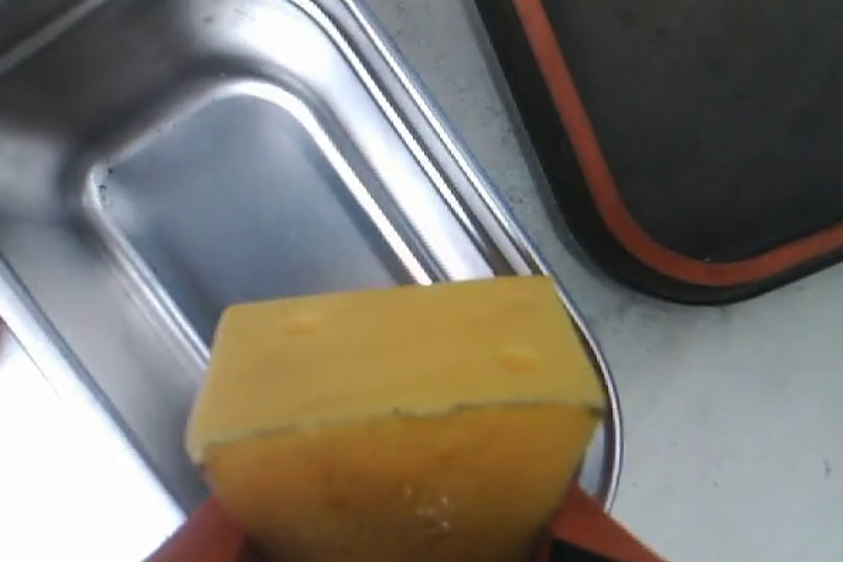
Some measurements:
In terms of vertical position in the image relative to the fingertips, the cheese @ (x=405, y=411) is further up.
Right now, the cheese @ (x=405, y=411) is 5 centimetres from the gripper tips.
